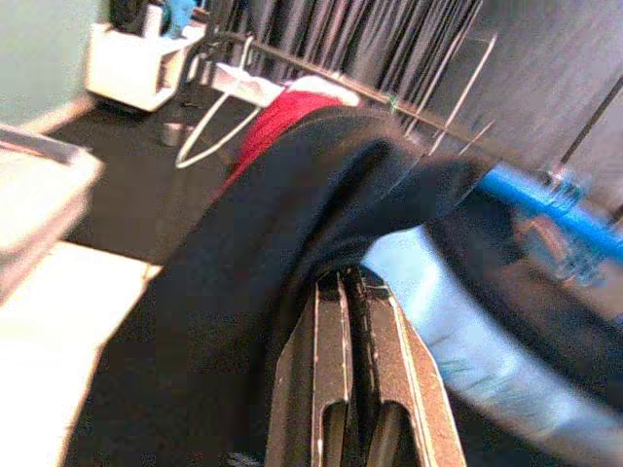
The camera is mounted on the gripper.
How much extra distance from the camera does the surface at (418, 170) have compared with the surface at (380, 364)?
2.5 cm

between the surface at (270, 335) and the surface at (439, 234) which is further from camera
the surface at (439, 234)

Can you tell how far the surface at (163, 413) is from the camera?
9.4 cm

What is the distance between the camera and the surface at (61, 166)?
103.9 cm

